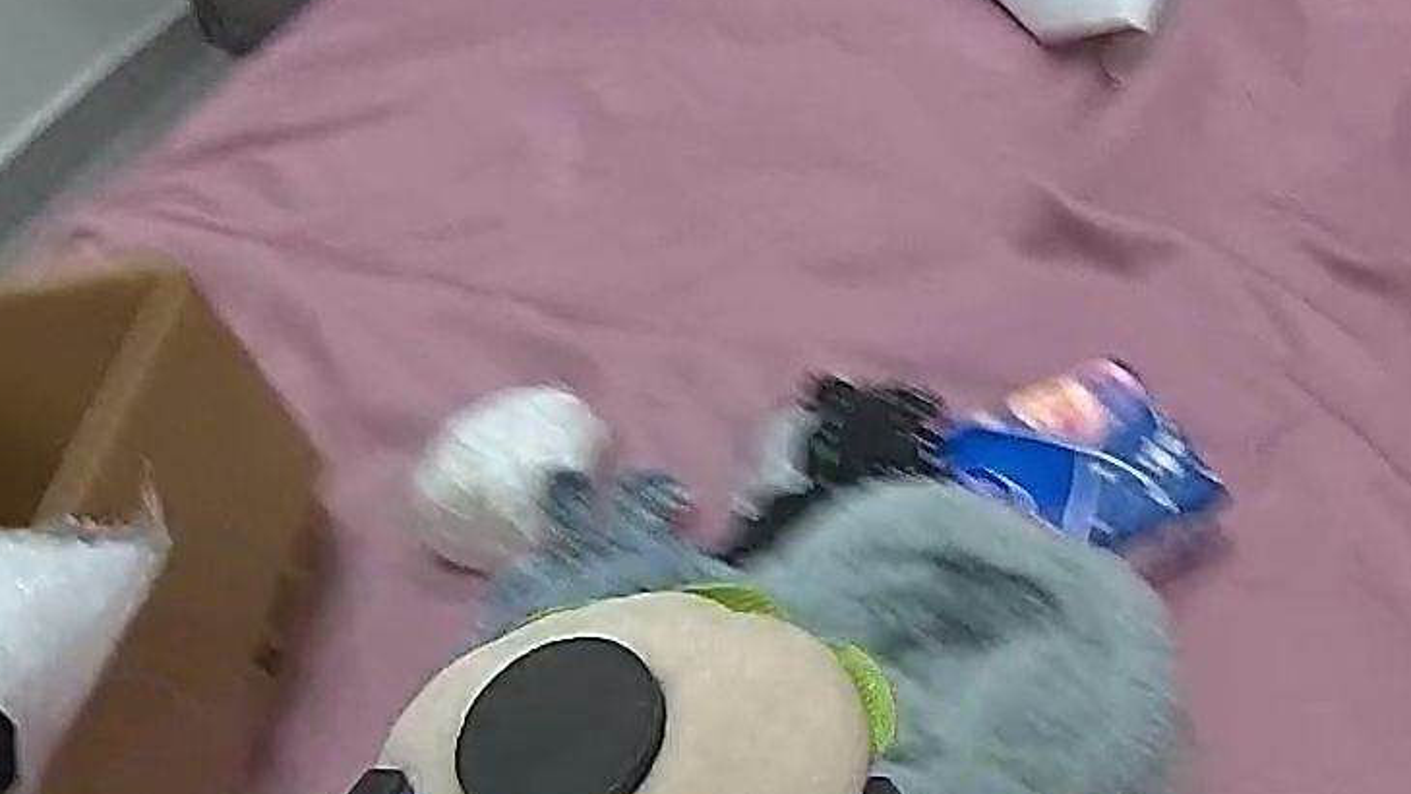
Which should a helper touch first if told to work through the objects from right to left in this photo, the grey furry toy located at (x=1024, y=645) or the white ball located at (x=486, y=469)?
The grey furry toy.
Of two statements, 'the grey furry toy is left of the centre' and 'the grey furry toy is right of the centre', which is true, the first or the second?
The second.
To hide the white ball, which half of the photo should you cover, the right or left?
Left.
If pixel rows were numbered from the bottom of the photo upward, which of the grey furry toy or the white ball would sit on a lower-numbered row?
The grey furry toy.
